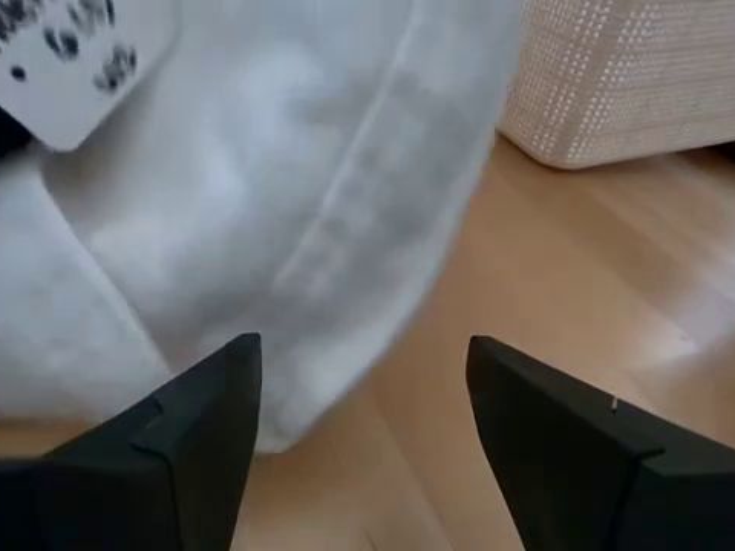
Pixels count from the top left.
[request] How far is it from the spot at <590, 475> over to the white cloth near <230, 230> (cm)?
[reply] 8.2 centimetres
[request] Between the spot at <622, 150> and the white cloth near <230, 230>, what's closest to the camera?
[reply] the white cloth near <230, 230>
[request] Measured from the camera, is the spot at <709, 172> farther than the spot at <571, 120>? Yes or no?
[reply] yes
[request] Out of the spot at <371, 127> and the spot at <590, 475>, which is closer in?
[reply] the spot at <590, 475>
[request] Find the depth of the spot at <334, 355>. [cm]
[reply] 12.3 centimetres
